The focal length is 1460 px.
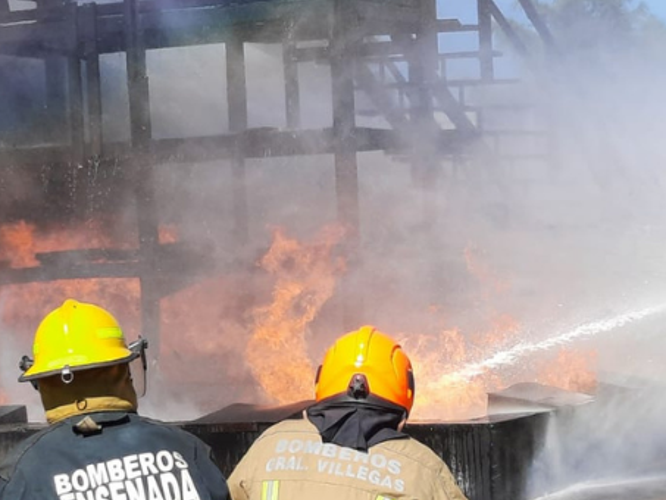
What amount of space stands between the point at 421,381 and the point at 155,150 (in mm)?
2954

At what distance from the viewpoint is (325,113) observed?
42.7 feet

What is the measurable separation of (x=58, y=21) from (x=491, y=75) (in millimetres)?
3432

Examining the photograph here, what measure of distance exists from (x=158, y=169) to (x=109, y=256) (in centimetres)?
77

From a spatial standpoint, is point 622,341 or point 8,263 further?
point 8,263

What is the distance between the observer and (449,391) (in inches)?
360

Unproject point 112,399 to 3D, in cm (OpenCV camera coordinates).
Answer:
(-45, 31, 306)

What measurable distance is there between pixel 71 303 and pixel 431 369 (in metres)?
6.75

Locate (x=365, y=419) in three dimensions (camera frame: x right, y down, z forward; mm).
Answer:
(67, 351, 3024)

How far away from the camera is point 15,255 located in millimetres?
12331

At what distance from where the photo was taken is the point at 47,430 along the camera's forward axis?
2991 mm

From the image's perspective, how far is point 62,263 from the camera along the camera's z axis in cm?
1151

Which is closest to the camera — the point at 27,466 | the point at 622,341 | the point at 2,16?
the point at 27,466

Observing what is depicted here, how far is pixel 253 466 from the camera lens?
123 inches

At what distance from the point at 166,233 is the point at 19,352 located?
5.18 ft

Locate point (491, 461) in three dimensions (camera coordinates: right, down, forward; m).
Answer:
(0.75, 1.00, 6.86)

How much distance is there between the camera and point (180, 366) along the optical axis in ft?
38.9

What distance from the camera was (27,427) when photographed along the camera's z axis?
26.1 ft

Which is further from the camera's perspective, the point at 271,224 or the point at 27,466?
the point at 271,224

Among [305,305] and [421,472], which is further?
[305,305]

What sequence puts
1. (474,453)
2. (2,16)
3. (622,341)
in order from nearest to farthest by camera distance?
1. (474,453)
2. (622,341)
3. (2,16)

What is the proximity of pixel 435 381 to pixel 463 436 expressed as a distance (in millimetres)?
2632

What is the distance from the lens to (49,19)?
37.9ft
